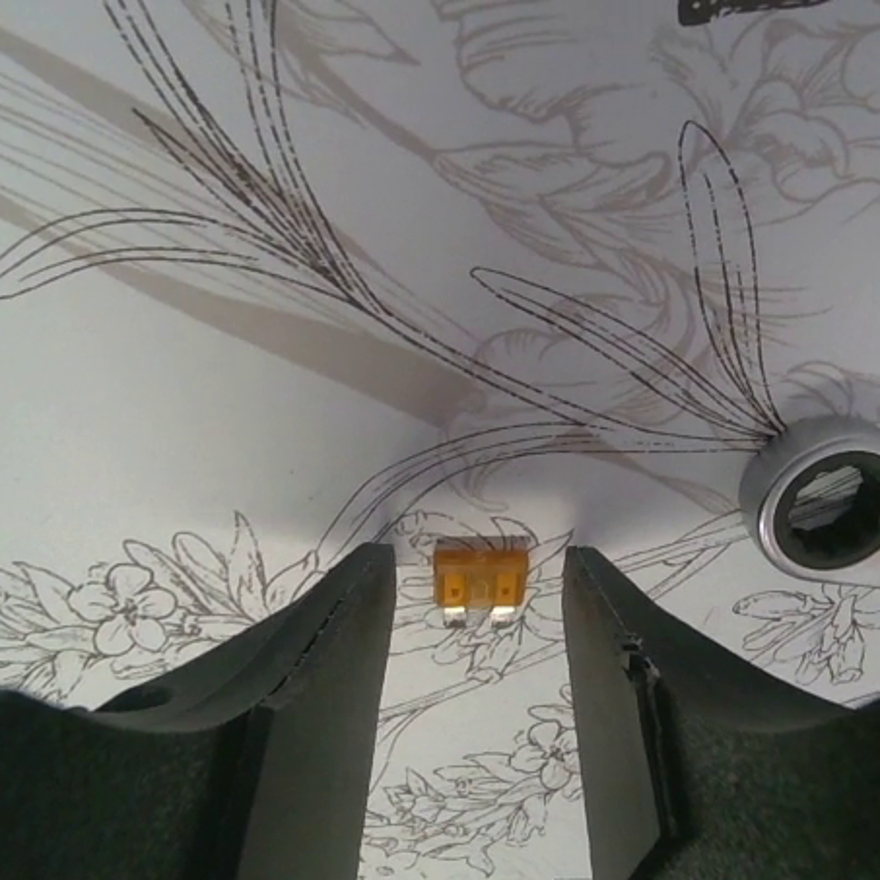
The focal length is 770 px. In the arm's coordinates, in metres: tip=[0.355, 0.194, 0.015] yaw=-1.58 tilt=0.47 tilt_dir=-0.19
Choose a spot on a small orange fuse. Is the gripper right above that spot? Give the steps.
Small orange fuse: pixel (480, 572)
Going straight down, the gripper lands at: (459, 553)
Offset right in the picture ≈ 0.004 m
Offset up in the picture ≈ -0.004 m
Picture right, in the arm's axes = (cos(yaw), sin(yaw)) = (cos(-1.58), sin(-1.58)) = (-0.009, -1.000)
Picture up, in the arm's axes = (-sin(yaw), cos(yaw)) = (1.000, -0.009)
Move = offset right * picture right + offset up * picture up = 0.004 * (-0.009, -1.000) + (-0.004) * (1.000, -0.009) = (-0.004, -0.004) m
Target = tip + move = (0.355, 0.194) + (-0.004, -0.004) = (0.351, 0.190) m
Length of the move = sqrt((-0.004)^2 + (-0.004)^2) = 0.006 m
Lined up (within 0.02 m)? 0.006 < 0.02, so yes
